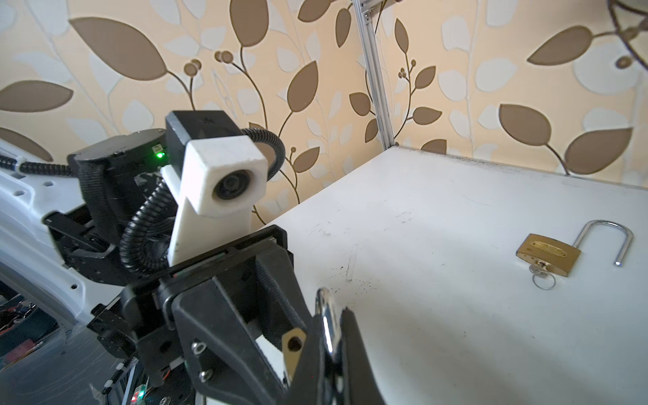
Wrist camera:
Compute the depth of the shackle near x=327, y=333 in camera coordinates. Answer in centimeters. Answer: About 7.8 centimeters
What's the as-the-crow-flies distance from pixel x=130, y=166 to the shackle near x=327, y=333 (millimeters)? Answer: About 167 millimeters
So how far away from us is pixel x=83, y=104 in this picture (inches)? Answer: About 18.8 inches
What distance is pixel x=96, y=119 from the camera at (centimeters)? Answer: About 49.1 centimeters
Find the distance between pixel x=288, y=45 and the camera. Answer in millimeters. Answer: About 635 millimeters
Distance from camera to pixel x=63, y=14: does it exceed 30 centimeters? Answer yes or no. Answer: Yes
